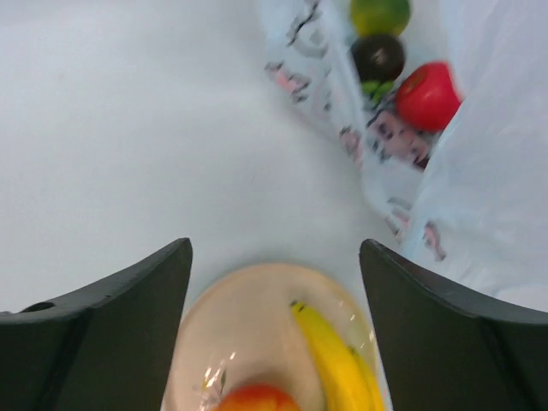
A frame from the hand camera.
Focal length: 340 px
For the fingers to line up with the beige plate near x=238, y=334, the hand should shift 3 centimeters left.
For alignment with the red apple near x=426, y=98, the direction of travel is right.
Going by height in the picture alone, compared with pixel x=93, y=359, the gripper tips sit higher.
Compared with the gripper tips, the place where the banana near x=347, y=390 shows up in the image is lower.
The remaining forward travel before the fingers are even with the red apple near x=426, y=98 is 24 centimeters.
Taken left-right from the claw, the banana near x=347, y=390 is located 6 centimeters right.
